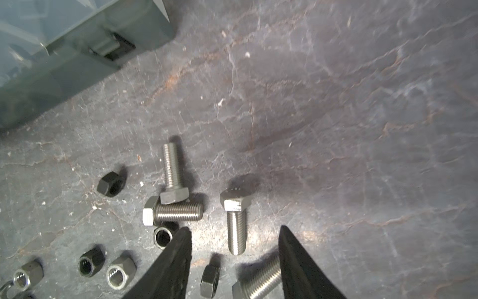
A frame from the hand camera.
Question: To place the long silver hex-head screw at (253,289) at the black hex nut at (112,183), which direction across the image would it travel, left or right?
Answer: left

Question: Which direction, right or left, would a robot push the long silver hex-head screw to get it to the silver bolt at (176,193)?
Answer: left

Question: If the fingers spread to 1 centimeter, is the black hex nut narrow enough for them? (yes/no)
Answer: no

Question: From the long silver hex-head screw, is the silver bolt down or up in the frame?
Answer: up

